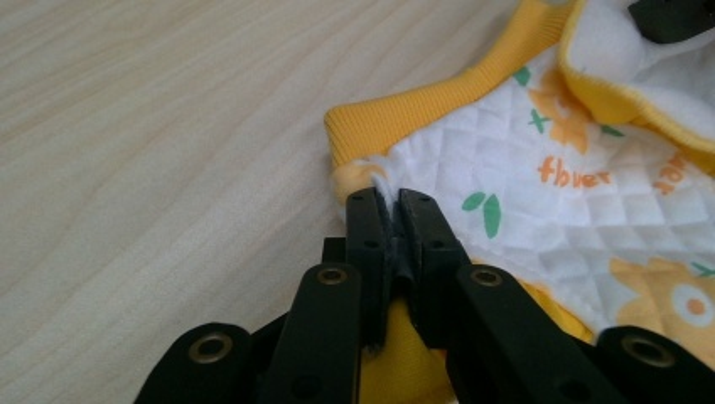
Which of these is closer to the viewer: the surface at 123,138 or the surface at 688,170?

That would be the surface at 688,170.

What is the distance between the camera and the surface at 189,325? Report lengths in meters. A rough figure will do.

0.11 m.

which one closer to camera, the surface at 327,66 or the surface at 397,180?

That's the surface at 397,180.

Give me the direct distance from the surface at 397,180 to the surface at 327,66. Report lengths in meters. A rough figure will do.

Around 0.07 m.

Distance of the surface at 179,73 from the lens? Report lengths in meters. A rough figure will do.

Maybe 0.14 m.

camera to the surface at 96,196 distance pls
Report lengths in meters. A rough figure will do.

0.12 m or so.

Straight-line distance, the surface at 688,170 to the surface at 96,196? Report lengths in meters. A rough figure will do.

Close to 0.18 m.

